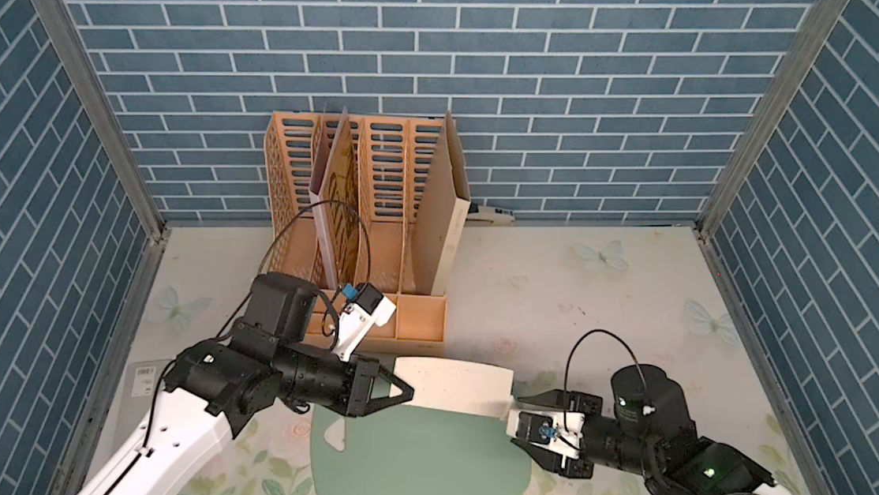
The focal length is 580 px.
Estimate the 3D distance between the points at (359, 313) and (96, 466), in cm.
55.5
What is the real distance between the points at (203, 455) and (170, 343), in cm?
62.1
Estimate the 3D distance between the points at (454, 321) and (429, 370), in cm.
37.8
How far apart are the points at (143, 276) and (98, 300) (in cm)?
15.6
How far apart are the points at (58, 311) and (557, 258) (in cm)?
90.6
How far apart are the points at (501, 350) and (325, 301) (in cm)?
50.8
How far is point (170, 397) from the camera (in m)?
0.502
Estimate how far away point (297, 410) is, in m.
0.652
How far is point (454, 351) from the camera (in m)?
1.030
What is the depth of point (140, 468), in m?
0.457
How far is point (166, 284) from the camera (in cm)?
113.2
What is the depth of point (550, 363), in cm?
103.4
